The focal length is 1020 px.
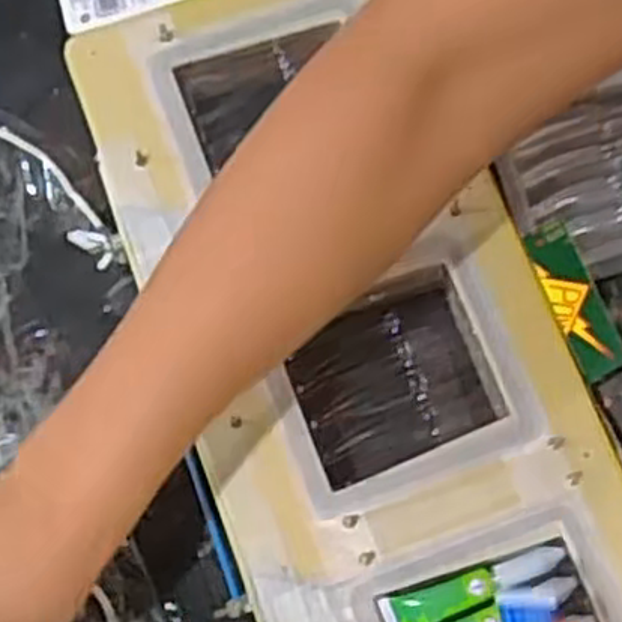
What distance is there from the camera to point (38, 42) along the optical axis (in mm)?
570

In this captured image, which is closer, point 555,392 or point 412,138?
point 412,138

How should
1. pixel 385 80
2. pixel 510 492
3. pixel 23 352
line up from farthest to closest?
pixel 23 352
pixel 510 492
pixel 385 80

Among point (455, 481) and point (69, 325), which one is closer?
point (455, 481)

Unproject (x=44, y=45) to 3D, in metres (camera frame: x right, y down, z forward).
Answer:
(-0.140, -0.139, 0.567)

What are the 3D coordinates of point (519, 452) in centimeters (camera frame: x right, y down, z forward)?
(9.1, 6.2, 43.9)

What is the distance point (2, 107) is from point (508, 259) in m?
0.275

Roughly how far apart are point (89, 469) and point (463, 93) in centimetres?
18.8

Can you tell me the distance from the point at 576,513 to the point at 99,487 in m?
0.200

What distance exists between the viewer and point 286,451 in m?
0.447

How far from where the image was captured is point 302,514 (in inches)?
17.22

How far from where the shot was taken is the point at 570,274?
1.487 feet

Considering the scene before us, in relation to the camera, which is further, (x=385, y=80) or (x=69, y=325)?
(x=69, y=325)

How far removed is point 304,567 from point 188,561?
0.220 feet

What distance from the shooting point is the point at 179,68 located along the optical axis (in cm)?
51.1

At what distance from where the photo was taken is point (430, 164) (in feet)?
1.207

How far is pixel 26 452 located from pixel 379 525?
14.9cm

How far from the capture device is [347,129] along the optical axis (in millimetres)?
357

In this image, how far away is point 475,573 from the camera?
42.4 cm

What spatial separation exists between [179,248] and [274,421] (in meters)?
0.105

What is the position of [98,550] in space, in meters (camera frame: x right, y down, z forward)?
(-0.077, 0.088, 0.373)

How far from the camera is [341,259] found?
1.230 feet

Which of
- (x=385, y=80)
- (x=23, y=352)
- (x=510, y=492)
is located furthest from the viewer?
(x=23, y=352)
